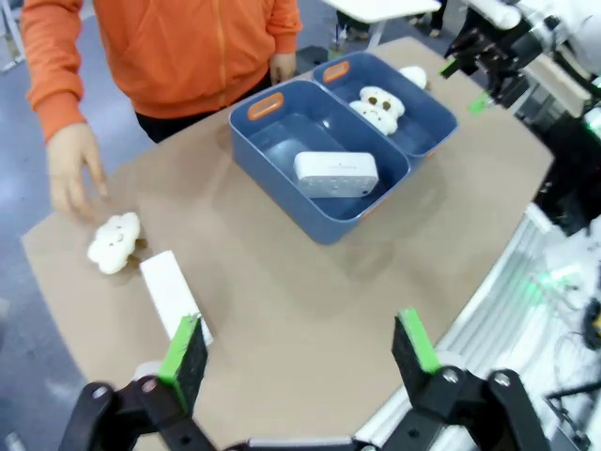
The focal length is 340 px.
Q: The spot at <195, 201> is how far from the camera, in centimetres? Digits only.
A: 55.8
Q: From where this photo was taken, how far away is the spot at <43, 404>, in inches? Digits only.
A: 40.6
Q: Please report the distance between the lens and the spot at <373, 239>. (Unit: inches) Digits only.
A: 22.8
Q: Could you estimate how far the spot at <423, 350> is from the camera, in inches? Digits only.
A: 4.4
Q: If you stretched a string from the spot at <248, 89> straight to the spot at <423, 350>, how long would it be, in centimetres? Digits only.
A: 78.0
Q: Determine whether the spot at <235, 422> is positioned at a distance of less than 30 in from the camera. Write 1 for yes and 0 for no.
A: 1
